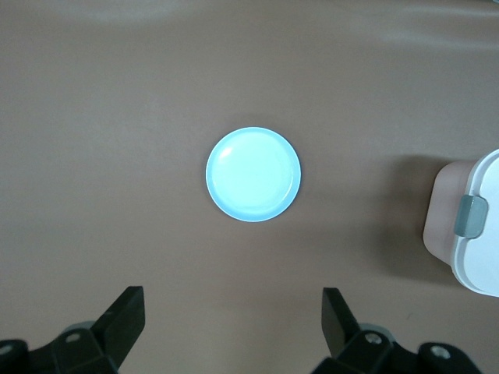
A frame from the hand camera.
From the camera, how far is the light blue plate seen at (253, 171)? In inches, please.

23.8 inches

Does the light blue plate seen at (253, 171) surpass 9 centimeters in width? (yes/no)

yes

